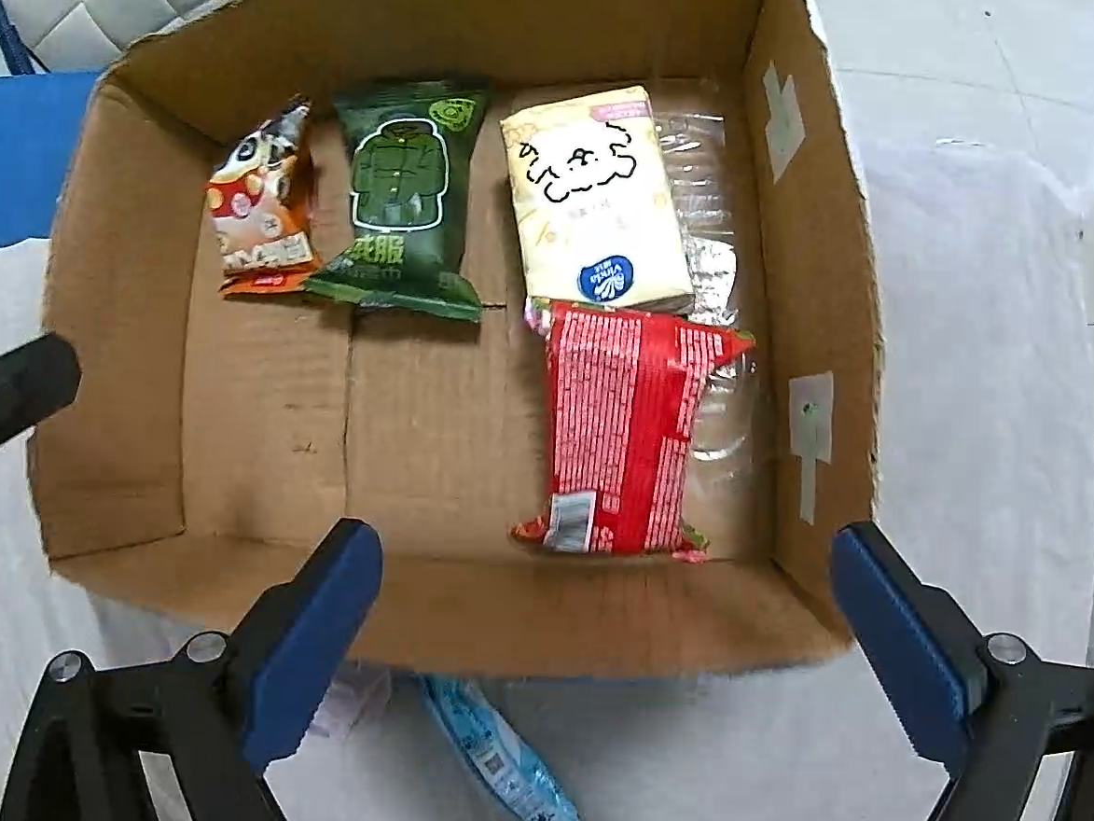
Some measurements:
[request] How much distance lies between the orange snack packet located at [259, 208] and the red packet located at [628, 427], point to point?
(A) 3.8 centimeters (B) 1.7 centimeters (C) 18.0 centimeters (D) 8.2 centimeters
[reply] (C) 18.0 centimeters
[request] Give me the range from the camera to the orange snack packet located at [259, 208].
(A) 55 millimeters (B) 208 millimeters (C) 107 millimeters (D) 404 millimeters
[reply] (B) 208 millimeters
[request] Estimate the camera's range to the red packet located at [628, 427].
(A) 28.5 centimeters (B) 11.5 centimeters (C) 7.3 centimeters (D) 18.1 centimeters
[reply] (D) 18.1 centimeters
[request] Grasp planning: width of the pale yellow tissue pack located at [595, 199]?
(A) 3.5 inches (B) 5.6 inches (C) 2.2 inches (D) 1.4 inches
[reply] (C) 2.2 inches
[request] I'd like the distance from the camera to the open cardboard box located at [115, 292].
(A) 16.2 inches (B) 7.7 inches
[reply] (B) 7.7 inches
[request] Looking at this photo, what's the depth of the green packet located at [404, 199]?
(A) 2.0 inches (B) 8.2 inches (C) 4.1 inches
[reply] (B) 8.2 inches
